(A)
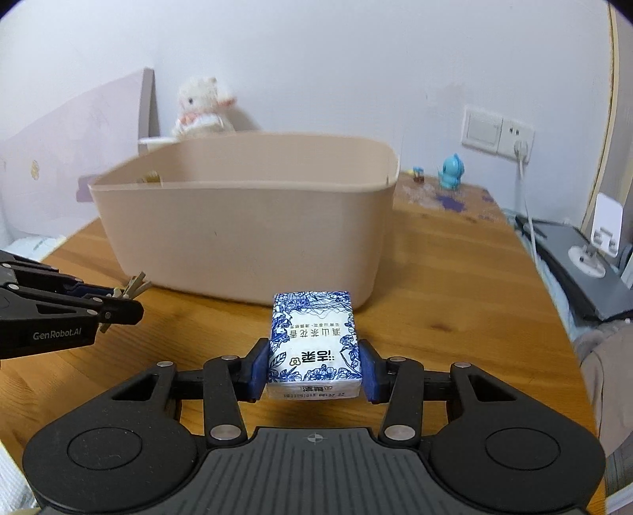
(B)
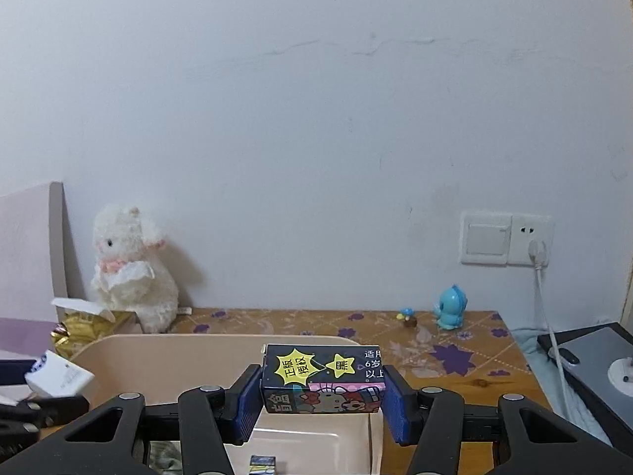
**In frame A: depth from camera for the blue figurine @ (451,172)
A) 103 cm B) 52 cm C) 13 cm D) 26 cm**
B

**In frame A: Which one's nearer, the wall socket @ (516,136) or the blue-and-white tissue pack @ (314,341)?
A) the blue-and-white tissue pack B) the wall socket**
A

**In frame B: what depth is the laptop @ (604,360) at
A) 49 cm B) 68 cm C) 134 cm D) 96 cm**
A

